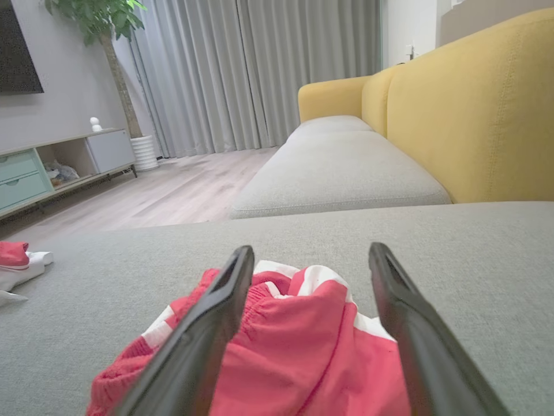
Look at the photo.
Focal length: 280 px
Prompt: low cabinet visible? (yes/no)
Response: Yes.

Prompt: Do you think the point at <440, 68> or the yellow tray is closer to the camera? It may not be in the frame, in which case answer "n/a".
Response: n/a

